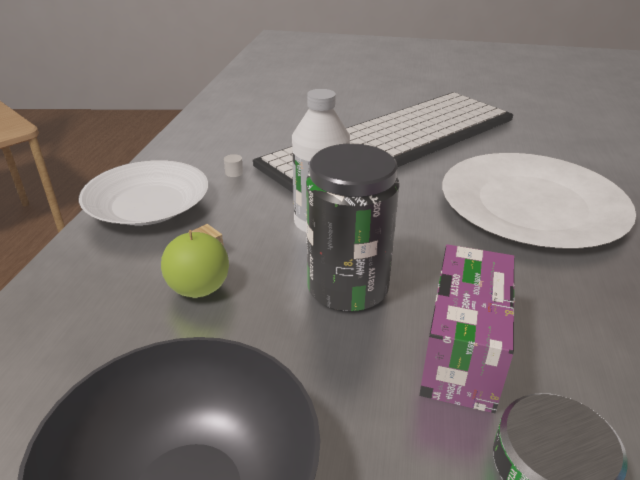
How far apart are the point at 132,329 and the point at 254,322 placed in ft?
0.38

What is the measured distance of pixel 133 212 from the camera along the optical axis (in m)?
0.68

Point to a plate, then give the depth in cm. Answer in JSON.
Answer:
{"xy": [539, 200], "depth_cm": 71.0}

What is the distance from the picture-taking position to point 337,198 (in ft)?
1.54

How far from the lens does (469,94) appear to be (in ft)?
3.38

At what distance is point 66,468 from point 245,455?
4.79 inches

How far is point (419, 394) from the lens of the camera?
18.01 inches

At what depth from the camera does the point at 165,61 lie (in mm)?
3003

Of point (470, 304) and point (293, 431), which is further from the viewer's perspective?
point (470, 304)

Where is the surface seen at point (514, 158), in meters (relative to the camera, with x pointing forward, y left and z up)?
(0.787, -0.279, 0.117)

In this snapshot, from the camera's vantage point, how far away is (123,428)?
0.41 m

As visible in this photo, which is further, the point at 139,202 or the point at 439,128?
the point at 439,128

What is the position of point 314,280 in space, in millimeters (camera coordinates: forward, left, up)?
(536, 5, -40)

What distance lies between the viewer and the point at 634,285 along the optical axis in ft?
1.90

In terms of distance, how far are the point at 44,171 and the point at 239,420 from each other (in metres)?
1.77

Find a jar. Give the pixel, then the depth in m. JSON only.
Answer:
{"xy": [350, 225], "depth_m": 0.478}

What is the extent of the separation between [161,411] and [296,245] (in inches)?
10.26

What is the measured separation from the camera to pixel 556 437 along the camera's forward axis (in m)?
0.39

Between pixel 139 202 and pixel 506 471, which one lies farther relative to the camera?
pixel 139 202
